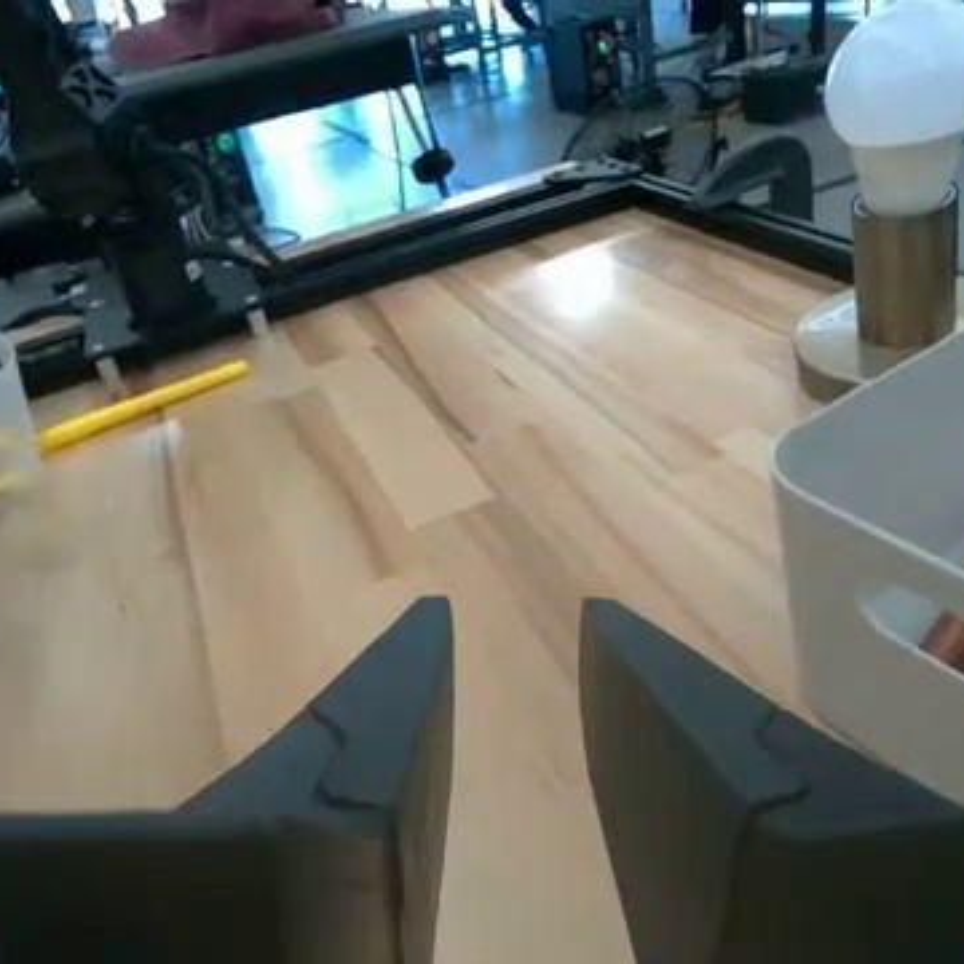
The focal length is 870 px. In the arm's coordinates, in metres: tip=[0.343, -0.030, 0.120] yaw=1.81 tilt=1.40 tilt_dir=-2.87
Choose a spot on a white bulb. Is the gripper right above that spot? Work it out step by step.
White bulb: at (909, 76)
Going straight down, the gripper lands: below the picture
Offset right in the picture: about 0.166 m
Offset up in the picture: about 0.264 m
Picture right, in the arm's axes = (cos(yaw), sin(yaw)) = (cos(1.81), sin(1.81)) = (-0.237, 0.972)
Picture up, in the arm's axes = (-sin(yaw), cos(yaw)) = (-0.972, -0.237)
Move = offset right * picture right + offset up * picture up = 0.166 * (-0.237, 0.972) + 0.264 * (-0.972, -0.237) = (-0.296, 0.099) m
Target = tip + move = (0.343, -0.030) + (-0.296, 0.099) = (0.047, 0.069) m
Distance to move = sqrt((-0.296)^2 + 0.099^2) = 0.312 m
Lined up (within 0.02 m)? 0.312 >= 0.02, so no
